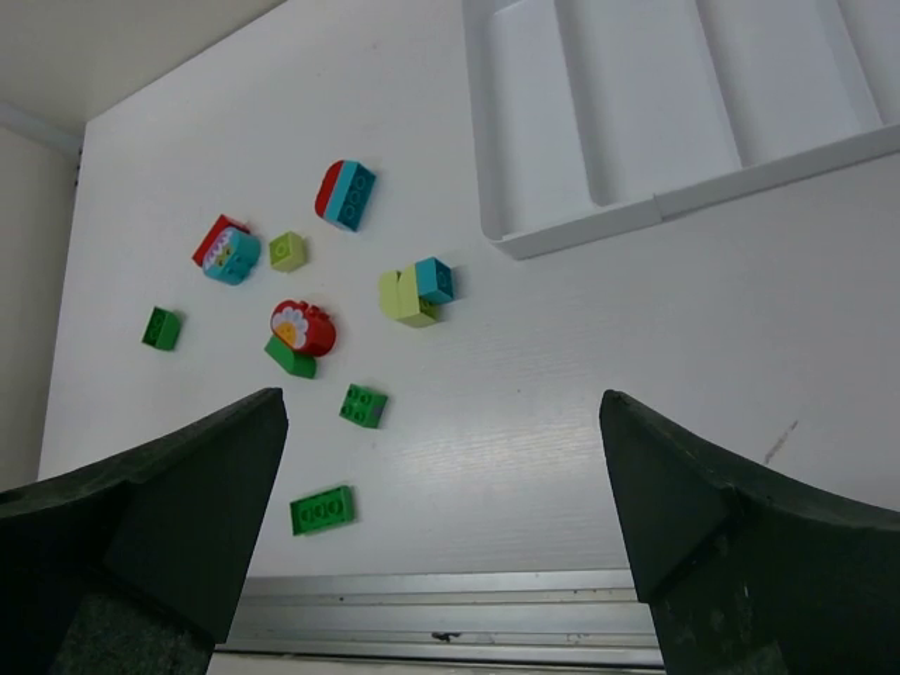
Sliding the green brick at pixel (329, 509) over to the white tray at pixel (626, 116) would move it in the image in this vertical direction: up.
To reach the white tray at pixel (626, 116), the green lego at pixel (363, 404) would have to move horizontally in the image, toward the right.
Sliding the green brick at pixel (329, 509) over to the green lego at pixel (363, 404) would move it in the image in this vertical direction: up.
Left/right direction to push the green brick at pixel (329, 509) to the white tray at pixel (626, 116): right.
